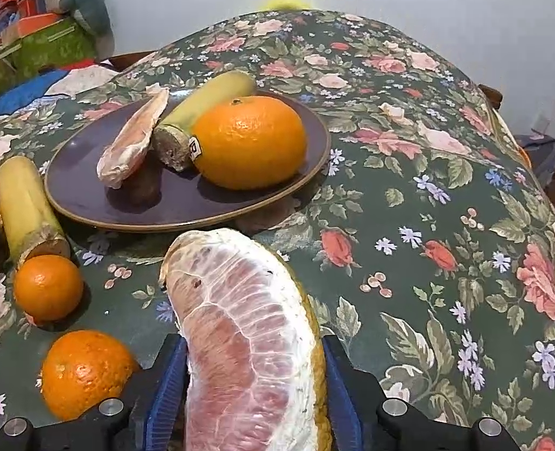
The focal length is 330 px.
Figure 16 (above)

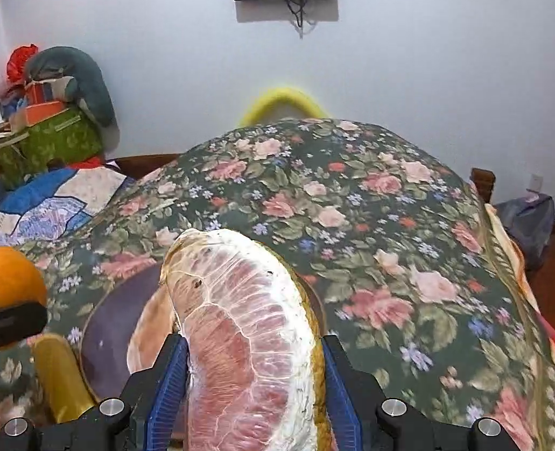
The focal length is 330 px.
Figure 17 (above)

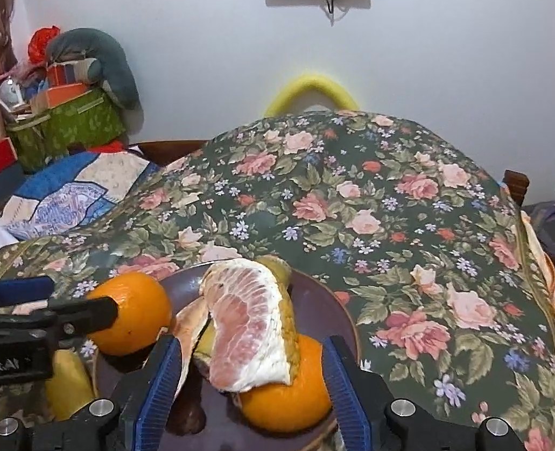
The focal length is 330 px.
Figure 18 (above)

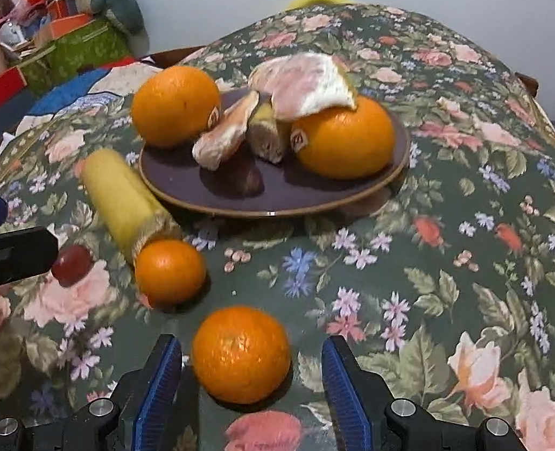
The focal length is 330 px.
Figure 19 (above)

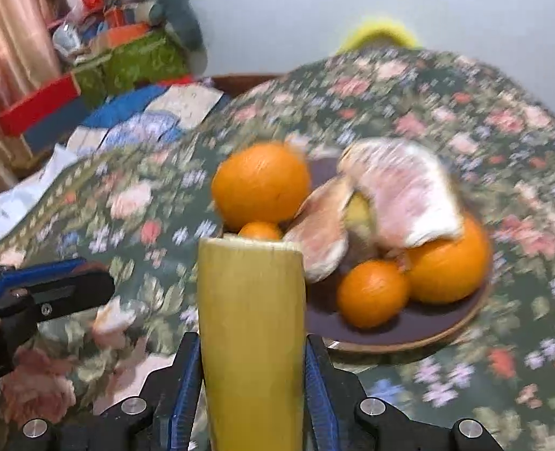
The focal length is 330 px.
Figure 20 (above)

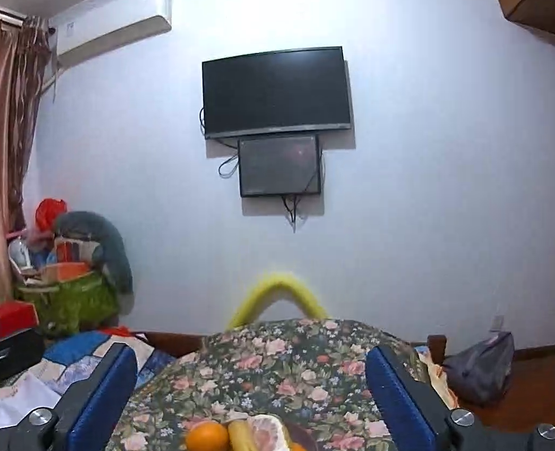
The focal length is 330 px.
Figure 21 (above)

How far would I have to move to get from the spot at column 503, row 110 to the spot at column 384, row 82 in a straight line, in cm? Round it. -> 70
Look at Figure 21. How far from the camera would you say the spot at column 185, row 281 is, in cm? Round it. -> 179
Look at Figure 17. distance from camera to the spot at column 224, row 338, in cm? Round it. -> 11
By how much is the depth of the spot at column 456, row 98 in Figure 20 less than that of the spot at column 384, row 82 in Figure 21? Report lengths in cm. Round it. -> 111
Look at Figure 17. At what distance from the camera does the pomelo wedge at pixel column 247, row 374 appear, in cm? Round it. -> 10
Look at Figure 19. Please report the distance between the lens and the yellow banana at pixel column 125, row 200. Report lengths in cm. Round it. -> 17
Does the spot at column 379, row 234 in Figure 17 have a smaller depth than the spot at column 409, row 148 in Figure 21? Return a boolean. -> true
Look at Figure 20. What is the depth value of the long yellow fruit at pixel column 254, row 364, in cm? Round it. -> 10
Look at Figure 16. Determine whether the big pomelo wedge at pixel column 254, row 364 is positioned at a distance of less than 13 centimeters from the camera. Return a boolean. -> true
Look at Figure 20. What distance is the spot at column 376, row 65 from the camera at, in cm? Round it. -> 51
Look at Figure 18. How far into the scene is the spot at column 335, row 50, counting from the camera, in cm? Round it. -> 121
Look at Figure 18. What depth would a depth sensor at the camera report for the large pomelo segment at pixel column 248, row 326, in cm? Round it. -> 18
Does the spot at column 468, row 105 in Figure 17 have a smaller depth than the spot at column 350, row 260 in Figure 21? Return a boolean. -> true
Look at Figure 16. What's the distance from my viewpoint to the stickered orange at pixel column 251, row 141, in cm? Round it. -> 16
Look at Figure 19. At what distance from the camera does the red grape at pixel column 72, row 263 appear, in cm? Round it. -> 16
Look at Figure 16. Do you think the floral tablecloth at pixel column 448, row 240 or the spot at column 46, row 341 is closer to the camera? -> spot at column 46, row 341
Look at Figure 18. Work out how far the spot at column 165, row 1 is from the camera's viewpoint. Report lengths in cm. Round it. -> 121
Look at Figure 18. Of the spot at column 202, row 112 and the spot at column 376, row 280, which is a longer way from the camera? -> spot at column 202, row 112
